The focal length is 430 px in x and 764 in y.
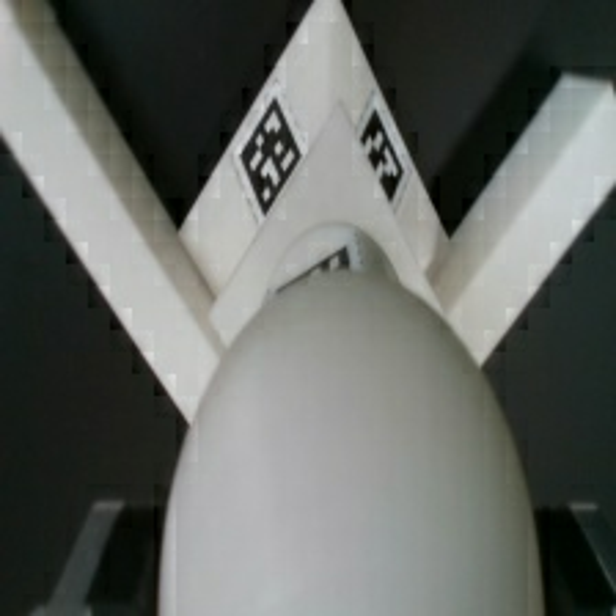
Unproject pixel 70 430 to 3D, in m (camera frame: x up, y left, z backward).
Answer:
(-0.034, 0.116, -0.208)

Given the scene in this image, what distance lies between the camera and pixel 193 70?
0.598 ft

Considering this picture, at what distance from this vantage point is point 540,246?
173 mm

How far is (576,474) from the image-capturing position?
232mm

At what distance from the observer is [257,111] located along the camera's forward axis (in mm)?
180

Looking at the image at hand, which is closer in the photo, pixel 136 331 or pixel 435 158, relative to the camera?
pixel 136 331

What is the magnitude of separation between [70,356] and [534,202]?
20.4 cm

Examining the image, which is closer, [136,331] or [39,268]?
[136,331]

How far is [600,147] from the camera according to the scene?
0.545 ft

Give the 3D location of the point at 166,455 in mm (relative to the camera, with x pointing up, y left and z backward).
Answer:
(-42, 72, -215)

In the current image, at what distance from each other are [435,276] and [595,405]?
0.103 m

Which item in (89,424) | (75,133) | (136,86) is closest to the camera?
(75,133)

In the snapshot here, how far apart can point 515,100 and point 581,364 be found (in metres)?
0.086

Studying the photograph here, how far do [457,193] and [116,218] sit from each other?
0.475 feet

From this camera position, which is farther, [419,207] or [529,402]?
[529,402]

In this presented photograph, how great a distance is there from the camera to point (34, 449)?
20.9 cm

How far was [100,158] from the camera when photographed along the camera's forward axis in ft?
0.532

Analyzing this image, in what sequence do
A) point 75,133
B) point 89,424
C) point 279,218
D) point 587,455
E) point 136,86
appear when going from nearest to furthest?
point 279,218 < point 75,133 < point 136,86 < point 89,424 < point 587,455

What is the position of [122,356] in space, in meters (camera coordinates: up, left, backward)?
(-0.014, 0.089, -0.204)

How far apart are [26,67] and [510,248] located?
0.598 ft

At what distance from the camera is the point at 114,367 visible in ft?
0.671

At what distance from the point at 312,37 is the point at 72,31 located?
9.7 centimetres

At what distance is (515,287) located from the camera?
176 millimetres
